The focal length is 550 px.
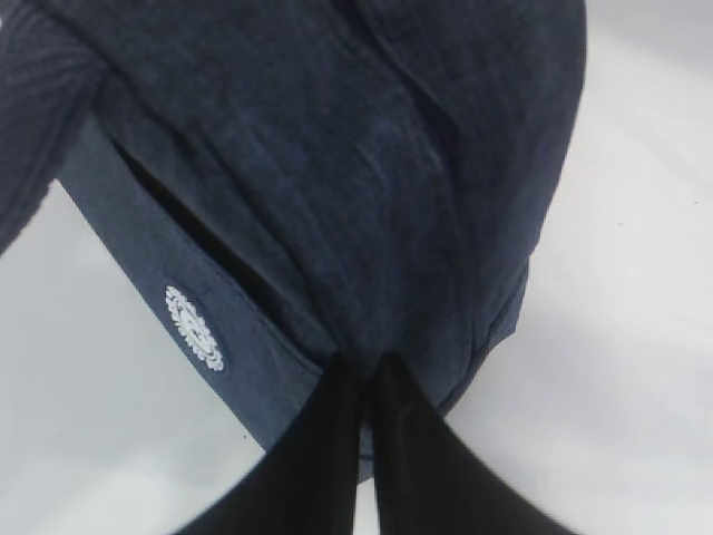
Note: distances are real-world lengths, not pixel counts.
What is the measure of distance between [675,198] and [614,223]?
0.039 meters

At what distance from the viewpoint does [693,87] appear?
32.4 centimetres

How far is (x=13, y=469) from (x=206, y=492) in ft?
0.221

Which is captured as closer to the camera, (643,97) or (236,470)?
(236,470)

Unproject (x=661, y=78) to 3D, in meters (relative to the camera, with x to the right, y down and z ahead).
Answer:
(0.180, -0.101, 0.327)

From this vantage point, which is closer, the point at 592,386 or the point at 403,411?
the point at 403,411

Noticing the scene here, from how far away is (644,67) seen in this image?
1.092 ft

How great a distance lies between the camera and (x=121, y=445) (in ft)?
0.652

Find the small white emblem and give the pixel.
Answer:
(195,328)

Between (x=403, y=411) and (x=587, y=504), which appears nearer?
(x=403, y=411)

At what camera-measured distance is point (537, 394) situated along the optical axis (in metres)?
0.216

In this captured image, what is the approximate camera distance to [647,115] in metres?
0.309

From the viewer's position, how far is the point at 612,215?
267 millimetres

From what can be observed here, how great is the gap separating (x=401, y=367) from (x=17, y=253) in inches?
8.05

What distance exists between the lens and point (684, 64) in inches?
13.27

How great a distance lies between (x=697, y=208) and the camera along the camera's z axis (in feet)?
0.895

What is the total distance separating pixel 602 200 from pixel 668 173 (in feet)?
0.144

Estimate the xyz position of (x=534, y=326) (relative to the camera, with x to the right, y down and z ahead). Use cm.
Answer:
(7.5, 3.2, 23.2)
